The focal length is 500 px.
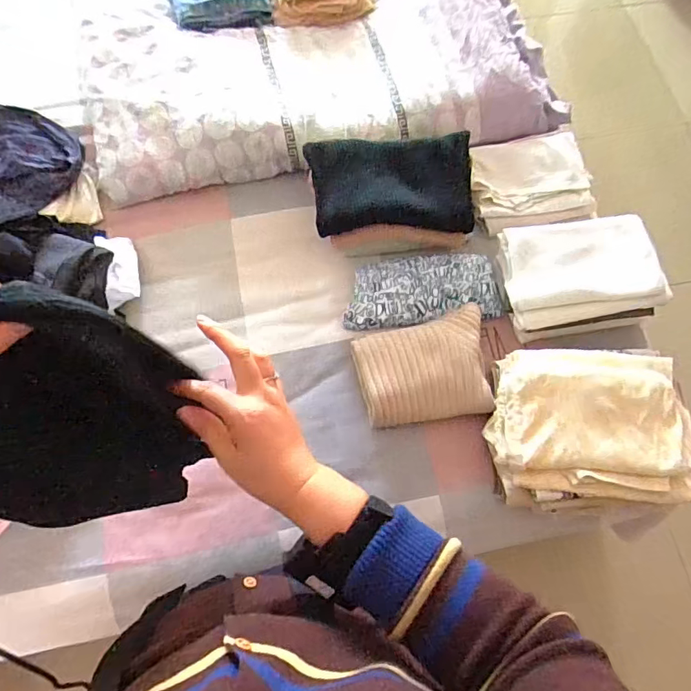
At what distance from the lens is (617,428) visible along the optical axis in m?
0.77

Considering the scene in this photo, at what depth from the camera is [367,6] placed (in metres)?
1.07

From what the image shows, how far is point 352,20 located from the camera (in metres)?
1.08

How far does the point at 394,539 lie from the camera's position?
377mm

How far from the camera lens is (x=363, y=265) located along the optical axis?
969 mm

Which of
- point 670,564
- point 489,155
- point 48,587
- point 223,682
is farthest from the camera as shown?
point 670,564

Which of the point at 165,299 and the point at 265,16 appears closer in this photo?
the point at 165,299

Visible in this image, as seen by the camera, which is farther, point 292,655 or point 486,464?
point 486,464

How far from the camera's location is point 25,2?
1115 mm

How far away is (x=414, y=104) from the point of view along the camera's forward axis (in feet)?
3.19

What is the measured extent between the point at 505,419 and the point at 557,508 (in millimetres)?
166

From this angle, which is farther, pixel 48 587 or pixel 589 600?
pixel 589 600

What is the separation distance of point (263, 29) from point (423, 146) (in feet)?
1.49

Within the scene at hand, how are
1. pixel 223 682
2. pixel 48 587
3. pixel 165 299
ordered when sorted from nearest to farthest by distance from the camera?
1. pixel 223 682
2. pixel 48 587
3. pixel 165 299

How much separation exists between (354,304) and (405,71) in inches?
19.32

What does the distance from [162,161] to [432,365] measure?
0.64 metres

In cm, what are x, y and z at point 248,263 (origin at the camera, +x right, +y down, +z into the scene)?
(-19.1, -16.1, 98.9)

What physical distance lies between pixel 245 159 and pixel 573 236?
63.3 cm

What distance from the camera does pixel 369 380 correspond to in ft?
2.80

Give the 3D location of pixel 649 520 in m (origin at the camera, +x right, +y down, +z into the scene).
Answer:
(0.564, 0.326, 0.932)

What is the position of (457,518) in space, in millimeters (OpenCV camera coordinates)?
(194, 301, 871)

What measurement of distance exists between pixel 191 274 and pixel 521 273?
612mm

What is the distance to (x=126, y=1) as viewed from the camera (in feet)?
3.50
